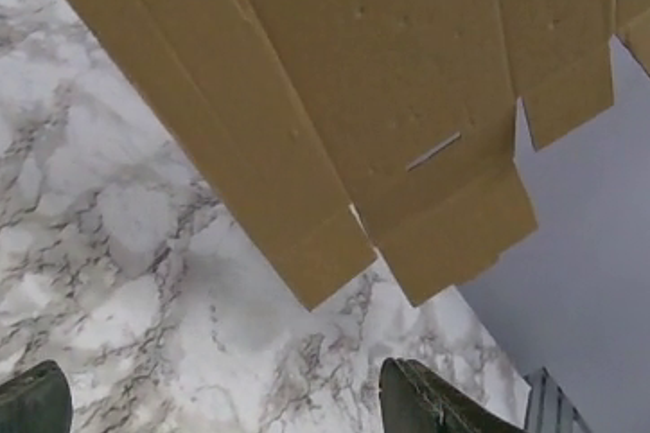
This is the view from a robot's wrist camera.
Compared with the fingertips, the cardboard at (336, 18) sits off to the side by 3cm to the right.
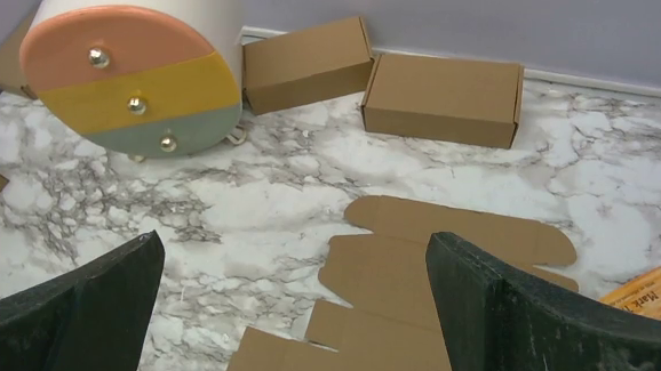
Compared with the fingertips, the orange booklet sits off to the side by 32cm to the right.
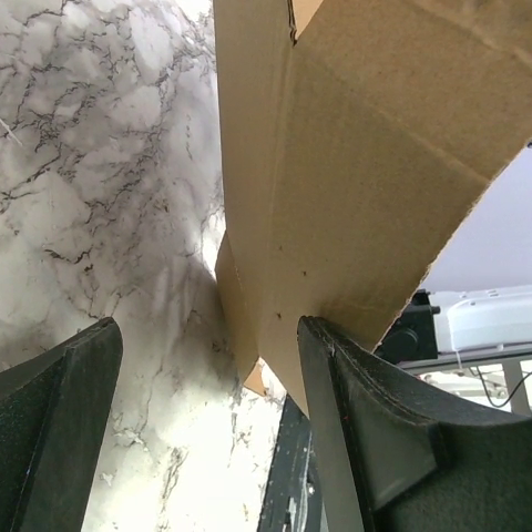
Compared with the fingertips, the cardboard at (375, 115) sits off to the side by 4cm to the right.
